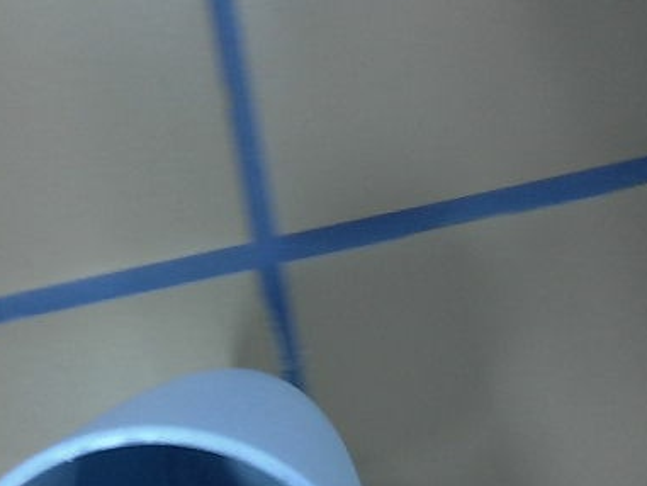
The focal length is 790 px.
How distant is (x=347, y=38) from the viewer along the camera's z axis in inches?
11.30

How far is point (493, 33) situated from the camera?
28.4 cm

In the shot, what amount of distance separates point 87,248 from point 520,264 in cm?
15.8

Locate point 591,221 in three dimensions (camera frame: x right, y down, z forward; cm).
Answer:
(9.4, -0.7, 28.1)

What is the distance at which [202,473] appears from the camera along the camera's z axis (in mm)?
231

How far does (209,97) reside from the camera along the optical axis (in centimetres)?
28.9

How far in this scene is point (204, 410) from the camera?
0.492 feet

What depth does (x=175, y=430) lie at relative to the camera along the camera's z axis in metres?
0.125

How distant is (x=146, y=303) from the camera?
0.290m

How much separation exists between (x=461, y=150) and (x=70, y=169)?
14.3cm

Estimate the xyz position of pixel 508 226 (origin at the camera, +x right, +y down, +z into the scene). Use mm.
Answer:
(66, -6, 282)

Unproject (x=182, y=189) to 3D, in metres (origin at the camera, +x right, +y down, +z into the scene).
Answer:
(-0.052, -0.020, 0.290)

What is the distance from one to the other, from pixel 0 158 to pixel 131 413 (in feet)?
0.578

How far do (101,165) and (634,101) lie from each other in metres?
0.192

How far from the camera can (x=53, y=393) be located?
0.290 meters

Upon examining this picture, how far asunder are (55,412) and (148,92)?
4.86 inches

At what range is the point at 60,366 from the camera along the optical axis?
29.1cm

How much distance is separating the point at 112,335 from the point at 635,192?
7.68 inches
